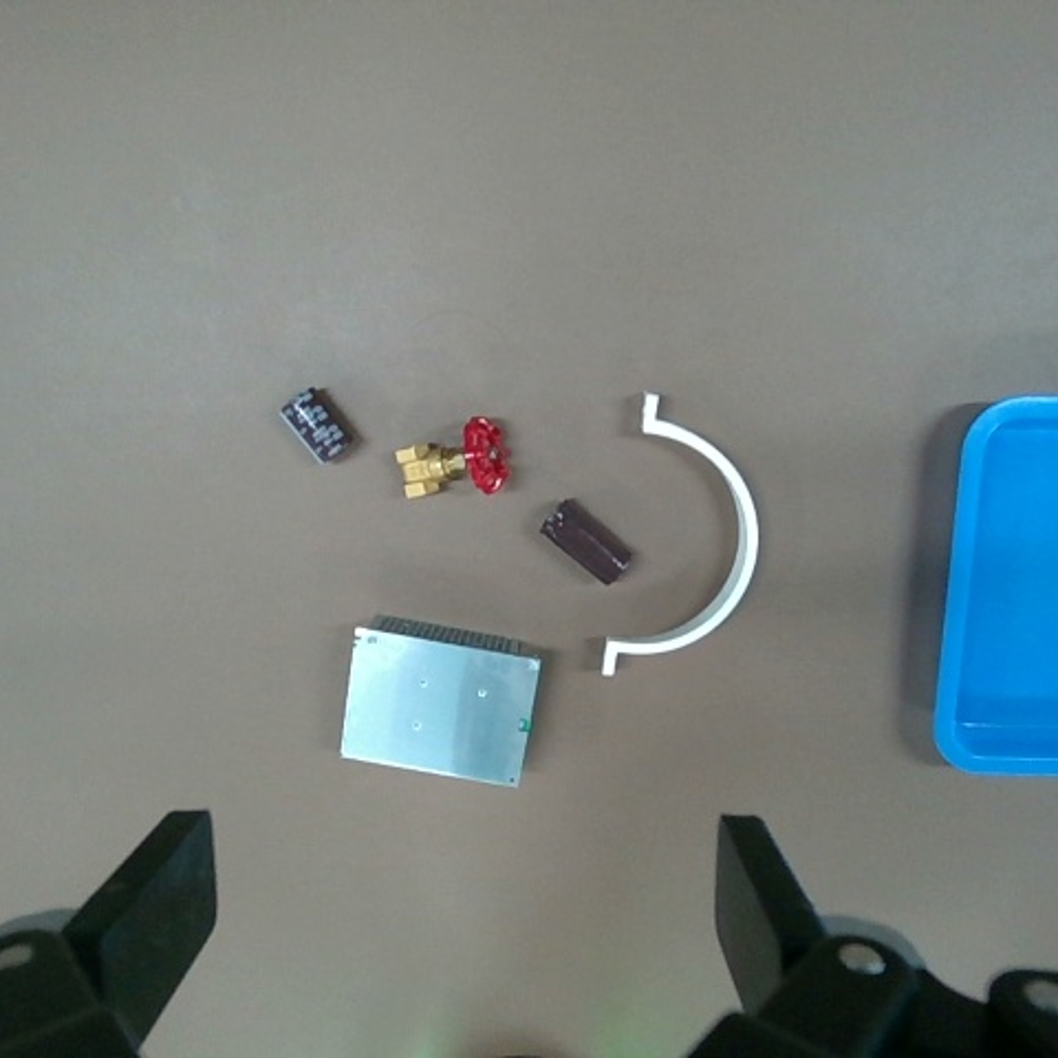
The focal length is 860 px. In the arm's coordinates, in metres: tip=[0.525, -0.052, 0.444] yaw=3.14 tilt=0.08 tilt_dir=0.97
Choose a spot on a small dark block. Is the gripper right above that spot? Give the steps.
Small dark block: at (571, 527)
Going straight down, the gripper lands at: (533, 527)
Gap right in the image ≈ 0.026 m
Gap up in the image ≈ 0.003 m
Image right, in the arm's axes = (cos(yaw), sin(yaw)) = (cos(3.14), sin(3.14)) = (-1.000, 0.002)
Image up, in the arm's axes = (-sin(yaw), cos(yaw)) = (-0.002, -1.000)
Move = gap right * image right + gap up * image up = 0.026 * (-1.000, 0.002) + 0.003 * (-0.002, -1.000) = (-0.026, -0.003) m
Goal = tip + move = (0.525, -0.052) + (-0.026, -0.003) = (0.499, -0.055) m
Length of the move = sqrt((-0.026)^2 + (-0.003)^2) = 0.026 m
Lined up (within 0.02 m)? 0.026 >= 0.02, so no
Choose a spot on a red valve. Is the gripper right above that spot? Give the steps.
Red valve: at (483, 450)
Going straight down, the gripper lands at: (533, 527)
Gap right in the image ≈ -0.030 m
Gap up in the image ≈ 0.058 m
Image right, in the arm's axes = (cos(yaw), sin(yaw)) = (cos(3.14), sin(3.14)) = (-1.000, 0.002)
Image up, in the arm's axes = (-sin(yaw), cos(yaw)) = (-0.002, -1.000)
Move = gap right * image right + gap up * image up = -0.030 * (-1.000, 0.002) + 0.058 * (-0.002, -1.000) = (0.030, -0.058) m
Goal = tip + move = (0.525, -0.052) + (0.030, -0.058) = (0.555, -0.110) m
Length of the move = sqrt(0.030^2 + (-0.058)^2) = 0.065 m
Lined up (within 0.02 m)? 0.065 >= 0.02, so no
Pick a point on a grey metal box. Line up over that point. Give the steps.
Grey metal box: at (439, 699)
Going straight down, the gripper lands at: (533, 527)
Gap right in the image ≈ -0.067 m
Gap up in the image ≈ -0.115 m
Image right, in the arm's axes = (cos(yaw), sin(yaw)) = (cos(3.14), sin(3.14)) = (-1.000, 0.002)
Image up, in the arm's axes = (-sin(yaw), cos(yaw)) = (-0.002, -1.000)
Move = gap right * image right + gap up * image up = -0.067 * (-1.000, 0.002) + (-0.115) * (-0.002, -1.000) = (0.067, 0.115) m
Goal = tip + move = (0.525, -0.052) + (0.067, 0.115) = (0.592, 0.063) m
Length of the move = sqrt(0.067^2 + 0.115^2) = 0.133 m
Lined up before moving (within 0.02 m)? 0.133 >= 0.02, so no
